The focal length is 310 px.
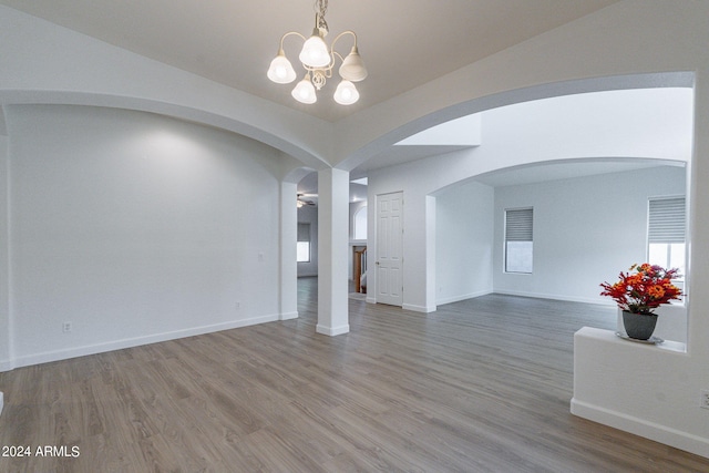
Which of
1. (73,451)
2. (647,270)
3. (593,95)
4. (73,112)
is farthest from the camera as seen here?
(593,95)

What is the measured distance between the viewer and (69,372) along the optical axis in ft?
10.5

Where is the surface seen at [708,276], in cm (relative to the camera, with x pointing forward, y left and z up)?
(194, -222, -25)

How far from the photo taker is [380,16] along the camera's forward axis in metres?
2.35

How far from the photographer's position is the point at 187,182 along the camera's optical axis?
4.54m

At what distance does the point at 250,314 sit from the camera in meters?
5.18

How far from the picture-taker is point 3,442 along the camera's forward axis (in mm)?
2078

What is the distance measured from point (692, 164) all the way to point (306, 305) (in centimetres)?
623

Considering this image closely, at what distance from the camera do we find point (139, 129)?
4109 millimetres

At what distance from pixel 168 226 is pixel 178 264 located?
0.55 m

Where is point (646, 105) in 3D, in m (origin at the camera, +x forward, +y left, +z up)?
(4.09, -3.86, 1.73)

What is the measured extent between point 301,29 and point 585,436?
3.72 meters

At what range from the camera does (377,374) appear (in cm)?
319

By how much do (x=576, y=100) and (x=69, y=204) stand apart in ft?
22.5

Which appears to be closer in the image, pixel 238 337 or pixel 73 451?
pixel 73 451

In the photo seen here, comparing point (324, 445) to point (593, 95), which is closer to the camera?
point (324, 445)

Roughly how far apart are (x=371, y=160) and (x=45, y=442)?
5.62 metres

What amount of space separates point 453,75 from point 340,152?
182 cm

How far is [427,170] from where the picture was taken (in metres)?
6.21

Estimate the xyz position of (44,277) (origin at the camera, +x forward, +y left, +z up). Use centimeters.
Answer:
(347, 347, -46)

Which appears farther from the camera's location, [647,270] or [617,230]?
[617,230]

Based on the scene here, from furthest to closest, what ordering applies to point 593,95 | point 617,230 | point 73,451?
point 617,230
point 593,95
point 73,451

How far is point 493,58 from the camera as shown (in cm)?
279
